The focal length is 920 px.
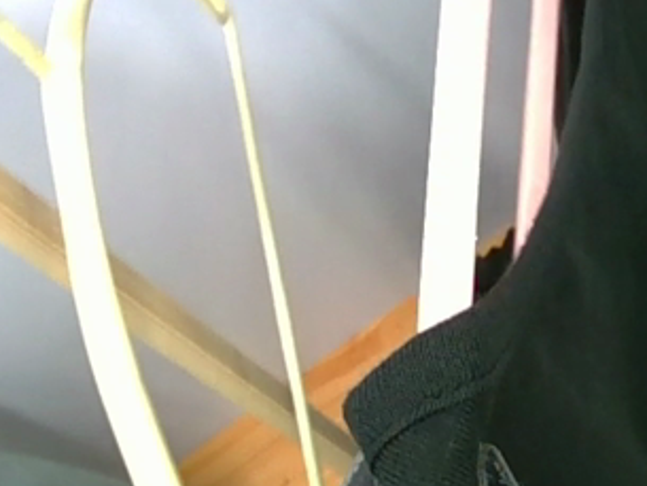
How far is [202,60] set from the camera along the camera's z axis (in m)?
0.64

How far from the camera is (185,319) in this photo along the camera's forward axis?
1.199 ft

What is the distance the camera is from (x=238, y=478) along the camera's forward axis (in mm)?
849

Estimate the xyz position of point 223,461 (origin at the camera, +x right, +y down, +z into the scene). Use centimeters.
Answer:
(-9.3, 20.8, 87.1)

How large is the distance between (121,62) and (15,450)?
0.38m

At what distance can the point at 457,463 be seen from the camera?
0.383ft

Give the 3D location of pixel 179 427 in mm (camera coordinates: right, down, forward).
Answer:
(-133, 175, 870)

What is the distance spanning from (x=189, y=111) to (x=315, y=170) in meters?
0.12

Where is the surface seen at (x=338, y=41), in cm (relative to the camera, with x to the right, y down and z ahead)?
(1.3, -14.0, 66.5)

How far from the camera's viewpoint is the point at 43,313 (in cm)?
73.5

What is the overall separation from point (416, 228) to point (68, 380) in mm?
320

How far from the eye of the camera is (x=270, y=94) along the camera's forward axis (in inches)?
26.59

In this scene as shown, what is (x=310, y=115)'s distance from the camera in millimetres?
698

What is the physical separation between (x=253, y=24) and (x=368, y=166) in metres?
0.16

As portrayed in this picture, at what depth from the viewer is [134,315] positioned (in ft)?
1.12

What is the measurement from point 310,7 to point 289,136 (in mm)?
101

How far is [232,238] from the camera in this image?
2.455 feet
